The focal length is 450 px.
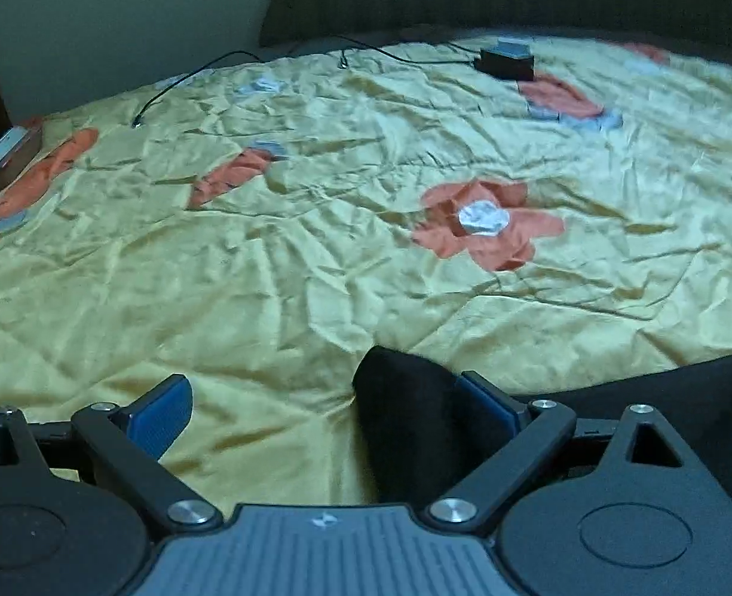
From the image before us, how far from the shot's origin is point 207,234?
0.912 ft

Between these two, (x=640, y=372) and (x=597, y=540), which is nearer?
(x=597, y=540)

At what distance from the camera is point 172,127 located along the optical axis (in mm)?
439

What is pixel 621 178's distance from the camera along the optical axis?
0.971 ft

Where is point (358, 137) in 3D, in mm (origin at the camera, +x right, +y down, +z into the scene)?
(-5, -135, 364)

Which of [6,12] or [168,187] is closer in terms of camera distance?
[168,187]

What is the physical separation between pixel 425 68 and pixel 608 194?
341mm

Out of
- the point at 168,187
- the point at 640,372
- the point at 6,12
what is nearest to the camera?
the point at 640,372

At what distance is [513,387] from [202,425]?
131mm

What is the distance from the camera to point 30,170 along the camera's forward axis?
1.335 feet

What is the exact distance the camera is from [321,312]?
0.22m

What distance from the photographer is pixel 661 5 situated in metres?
0.92

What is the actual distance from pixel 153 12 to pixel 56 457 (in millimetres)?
1108

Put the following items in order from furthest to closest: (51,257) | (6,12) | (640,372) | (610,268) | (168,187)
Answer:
(6,12) > (168,187) > (51,257) > (610,268) > (640,372)

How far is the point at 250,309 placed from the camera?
0.23 m

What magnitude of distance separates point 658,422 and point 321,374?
13.9cm

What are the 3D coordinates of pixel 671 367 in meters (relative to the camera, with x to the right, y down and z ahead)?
(0.147, 0.035, 0.177)

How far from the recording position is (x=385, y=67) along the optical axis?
0.53 metres

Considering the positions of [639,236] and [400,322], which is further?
[639,236]

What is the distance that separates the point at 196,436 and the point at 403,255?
0.14 metres

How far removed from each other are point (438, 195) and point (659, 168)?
203 mm

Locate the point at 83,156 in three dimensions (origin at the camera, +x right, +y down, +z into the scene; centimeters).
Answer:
(-31.5, -15.7, 41.4)

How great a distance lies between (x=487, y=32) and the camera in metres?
0.88
